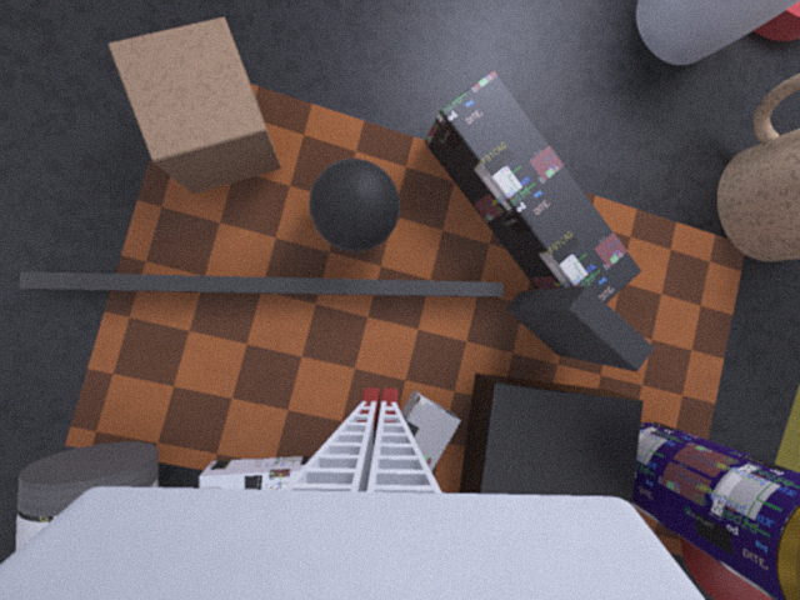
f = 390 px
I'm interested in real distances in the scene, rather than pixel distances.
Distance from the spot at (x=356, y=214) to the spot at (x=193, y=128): 0.09 m
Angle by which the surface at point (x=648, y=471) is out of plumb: 0 deg
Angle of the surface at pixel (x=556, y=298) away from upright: 0 deg
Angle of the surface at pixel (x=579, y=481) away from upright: 90 deg
